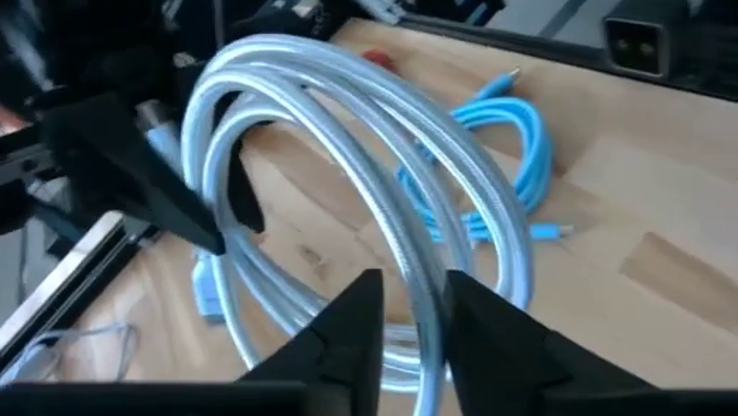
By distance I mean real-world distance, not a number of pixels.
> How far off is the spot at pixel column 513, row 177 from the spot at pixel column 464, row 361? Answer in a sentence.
The estimated distance from the spot at pixel column 513, row 177 to the spot at pixel column 464, row 361 is 27.8cm.
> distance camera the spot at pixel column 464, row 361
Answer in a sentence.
The distance between the lens and the spot at pixel column 464, row 361 is 8.9cm.
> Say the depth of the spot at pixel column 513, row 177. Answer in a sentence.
The range from the camera to the spot at pixel column 513, row 177 is 34.6cm.
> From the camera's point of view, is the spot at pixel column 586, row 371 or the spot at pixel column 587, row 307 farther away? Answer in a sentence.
Given the spot at pixel column 587, row 307 and the spot at pixel column 586, row 371, the farther one from the lens is the spot at pixel column 587, row 307.
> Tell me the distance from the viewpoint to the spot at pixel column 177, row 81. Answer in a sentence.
In this image, the depth of the spot at pixel column 177, row 81 is roughly 21.8cm.
